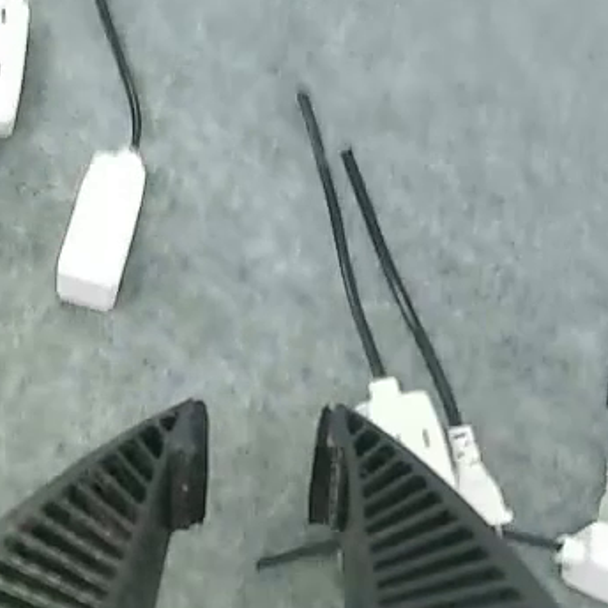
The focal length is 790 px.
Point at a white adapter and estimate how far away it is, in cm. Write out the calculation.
Pixel: (108, 202)
Edges: (80, 304), (123, 151)
Span in pixels = sqrt((123 - 80)**2 + (304 - 151)**2) = 159 px
Physical span ~ 5.8 cm
Depth = focal length * physical span / span in pixels = 790 * 5.8 / 159 = 28.8 cm
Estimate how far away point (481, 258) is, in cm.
36.8
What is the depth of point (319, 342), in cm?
32.3
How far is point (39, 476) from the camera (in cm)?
26.8
